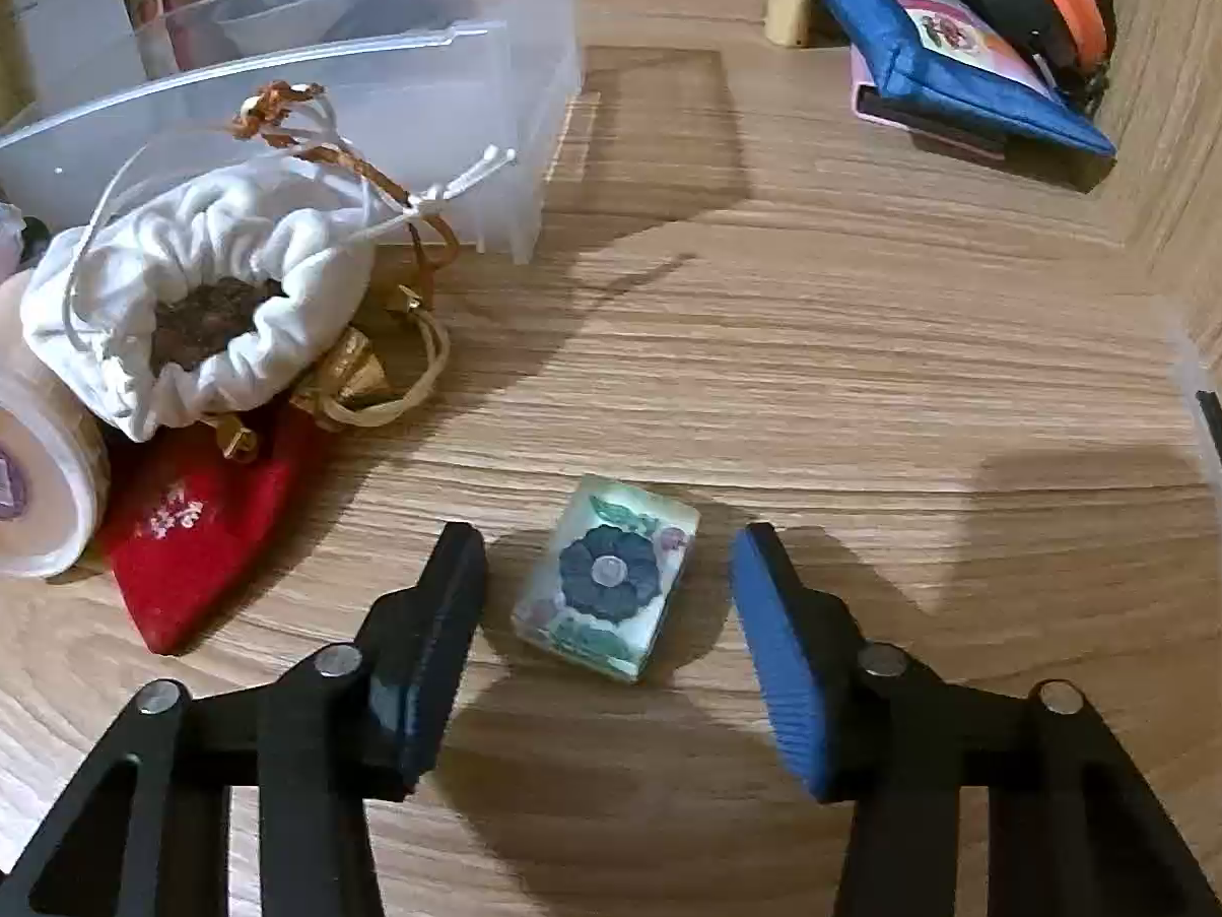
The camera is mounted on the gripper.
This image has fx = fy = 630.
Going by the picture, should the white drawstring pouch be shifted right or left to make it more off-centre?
left
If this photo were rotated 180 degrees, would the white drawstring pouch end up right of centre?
yes
